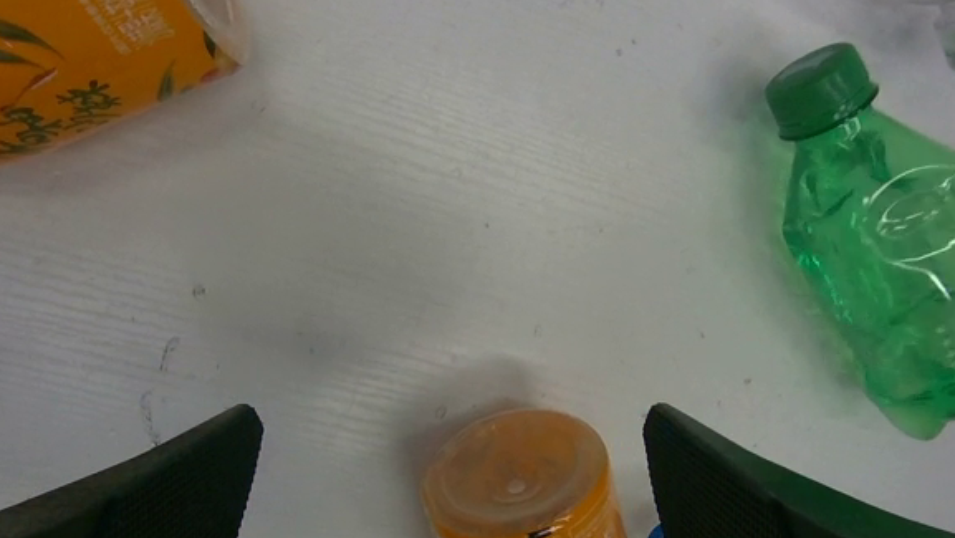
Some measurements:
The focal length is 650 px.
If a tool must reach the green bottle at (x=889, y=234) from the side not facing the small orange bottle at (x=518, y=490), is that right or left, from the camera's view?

right

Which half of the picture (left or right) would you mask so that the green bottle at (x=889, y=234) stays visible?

left

